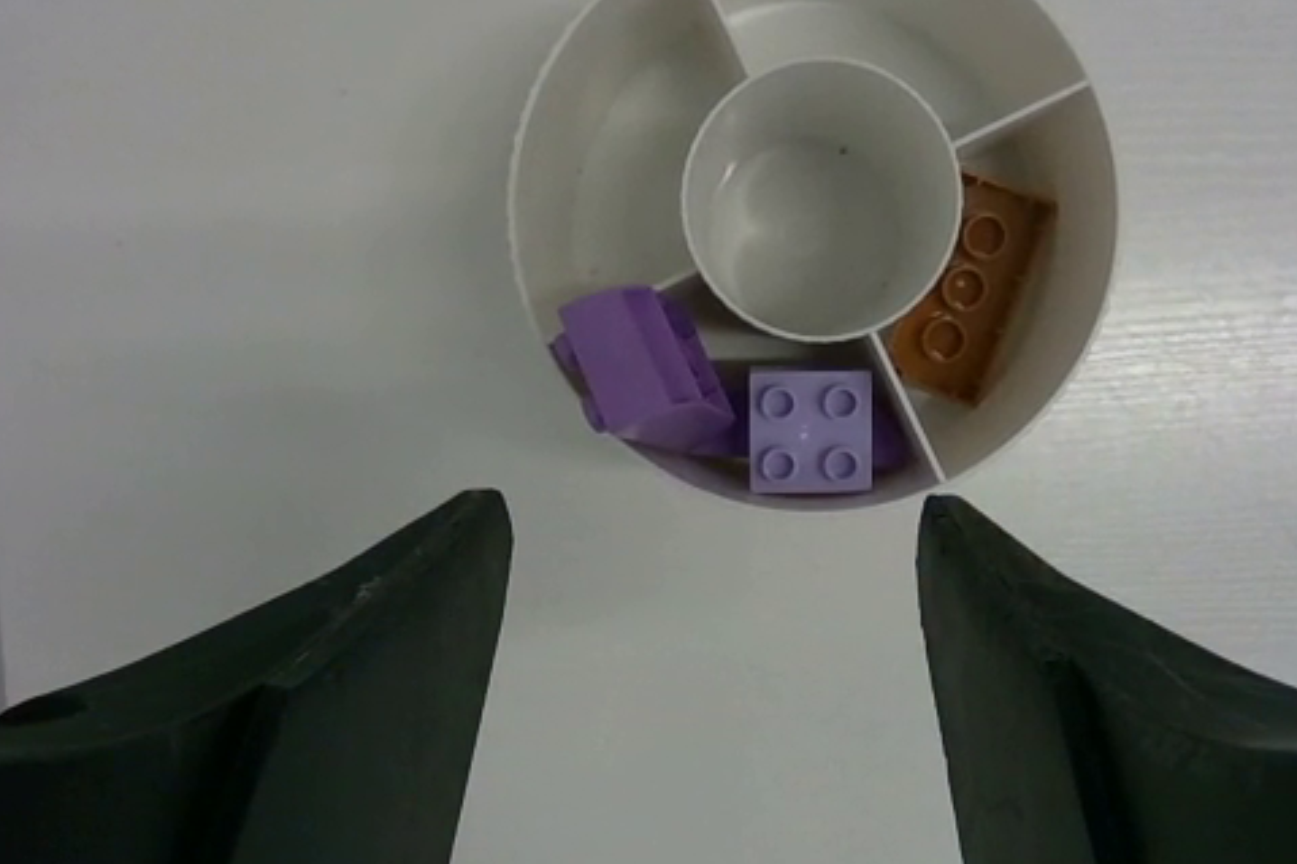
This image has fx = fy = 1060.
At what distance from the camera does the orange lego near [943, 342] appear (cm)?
31
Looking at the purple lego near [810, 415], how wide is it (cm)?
3
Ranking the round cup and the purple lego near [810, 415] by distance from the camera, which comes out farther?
round cup
